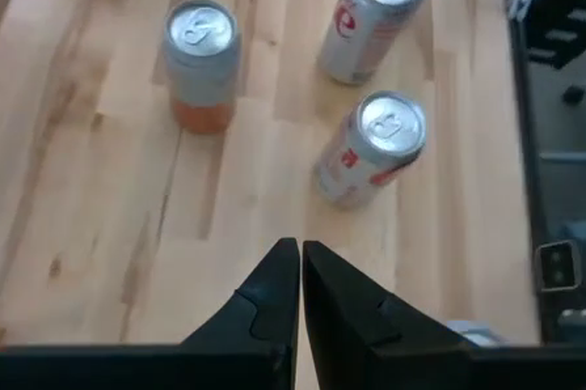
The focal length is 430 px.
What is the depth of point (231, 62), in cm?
33.2
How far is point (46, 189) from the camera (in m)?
0.389
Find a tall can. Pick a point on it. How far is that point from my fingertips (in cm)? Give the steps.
Where the fingertips would meet: at (301, 257), depth ≈ 11.0 cm
Tall can: at (201, 46), depth ≈ 31.9 cm
Forward = object depth - fingertip depth = 31.9 - 11.0 = 20.9 cm
Right of the fingertips ≈ -5.6 cm
Down from the fingertips ≈ -12.2 cm
Straight-line distance = sqrt(forward^2 + right^2 + down^2) = sqrt(20.9^2 + (-5.6)^2 + (-12.2)^2) = 24.8 cm
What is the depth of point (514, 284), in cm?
40.6
